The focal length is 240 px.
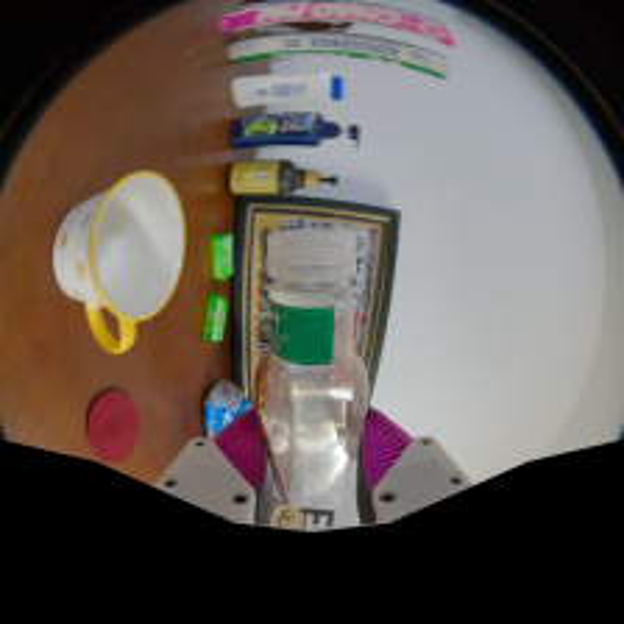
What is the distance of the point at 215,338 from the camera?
15.78 inches

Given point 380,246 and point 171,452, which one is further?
point 380,246

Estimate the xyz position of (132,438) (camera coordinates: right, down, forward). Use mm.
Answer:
(-215, 152, 193)

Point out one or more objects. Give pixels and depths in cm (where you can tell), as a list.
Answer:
- brown wooden table [57,363]
- blue cap [338,90]
- clear plastic water bottle [307,363]
- pale mat [469,263]: 53.9 cm

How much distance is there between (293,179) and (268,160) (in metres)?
0.062

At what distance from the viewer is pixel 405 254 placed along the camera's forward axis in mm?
545

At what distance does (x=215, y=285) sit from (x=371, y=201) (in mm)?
387

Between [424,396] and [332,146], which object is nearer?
[332,146]

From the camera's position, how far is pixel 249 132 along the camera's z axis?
337mm

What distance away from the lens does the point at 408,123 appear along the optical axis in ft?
1.458

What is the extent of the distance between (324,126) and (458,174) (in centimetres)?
38.6

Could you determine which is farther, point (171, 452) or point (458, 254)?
point (458, 254)

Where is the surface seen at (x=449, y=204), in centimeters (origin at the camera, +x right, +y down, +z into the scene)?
(34.4, -26.8, 50.1)

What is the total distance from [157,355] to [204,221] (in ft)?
0.711

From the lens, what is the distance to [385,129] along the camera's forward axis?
0.455 metres

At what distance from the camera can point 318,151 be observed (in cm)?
48.3

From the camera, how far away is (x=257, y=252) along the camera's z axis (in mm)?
486

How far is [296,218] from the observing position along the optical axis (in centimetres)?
47.2
